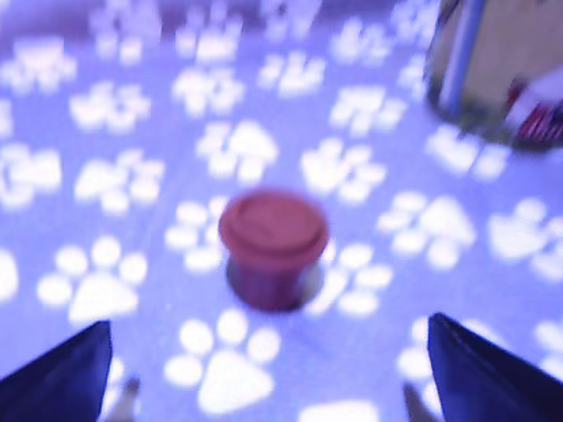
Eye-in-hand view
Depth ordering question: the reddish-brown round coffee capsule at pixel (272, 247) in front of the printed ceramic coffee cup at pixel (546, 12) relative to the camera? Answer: Yes.
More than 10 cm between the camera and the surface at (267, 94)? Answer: Yes.
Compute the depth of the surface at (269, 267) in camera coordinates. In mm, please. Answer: It's about 163 mm away.
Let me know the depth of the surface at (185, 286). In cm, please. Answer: About 18.9 cm.
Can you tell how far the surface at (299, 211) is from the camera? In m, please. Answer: I'd estimate 0.175 m.
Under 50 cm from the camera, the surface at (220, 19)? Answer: Yes.
